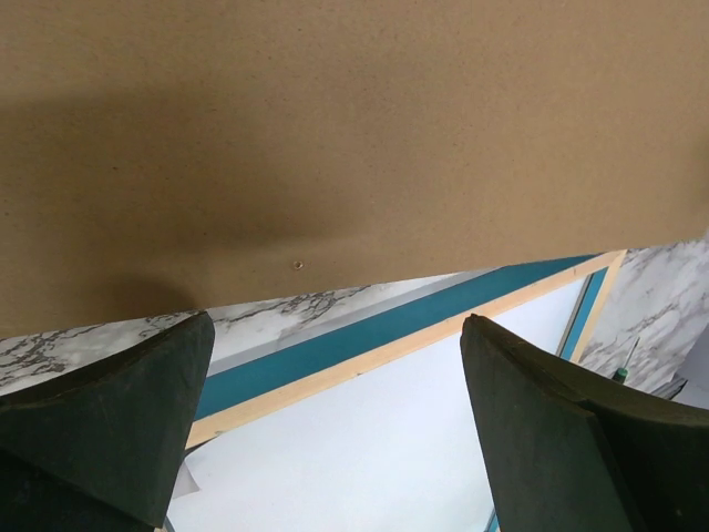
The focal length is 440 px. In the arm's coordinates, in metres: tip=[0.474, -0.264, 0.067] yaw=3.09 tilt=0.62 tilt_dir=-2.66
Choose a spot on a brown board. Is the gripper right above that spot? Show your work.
Brown board: pixel (195, 146)
Spot straight below the gripper: (308, 291)
Error right in the image ≈ -0.028 m
Error up in the image ≈ 0.057 m
Image right, in the arm's axes = (cos(yaw), sin(yaw)) = (cos(3.09), sin(3.09)) = (-0.999, 0.052)
Image up, in the arm's axes = (-sin(yaw), cos(yaw)) = (-0.052, -0.999)
Move = error right × image right + error up × image up = -0.028 × (-0.999, 0.052) + 0.057 × (-0.052, -0.999) = (0.025, -0.058) m
Target = tip + move = (0.474, -0.264) + (0.025, -0.058) = (0.499, -0.322) m
Length of the move = √(0.025² + (-0.058)²) = 0.063 m
Lined up (within 0.02 m)? 0.063 ≥ 0.02, so no
